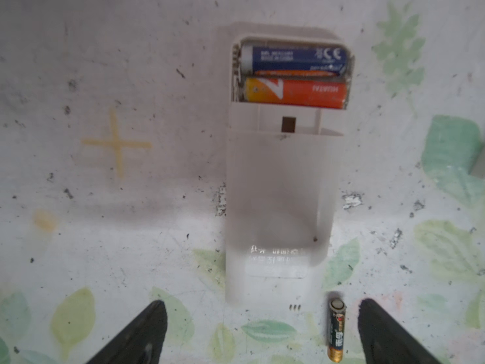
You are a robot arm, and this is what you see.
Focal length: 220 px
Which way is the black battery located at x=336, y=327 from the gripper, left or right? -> It's right for the black battery located at x=336, y=327.
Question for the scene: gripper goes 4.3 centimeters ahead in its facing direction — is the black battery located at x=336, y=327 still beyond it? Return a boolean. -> False
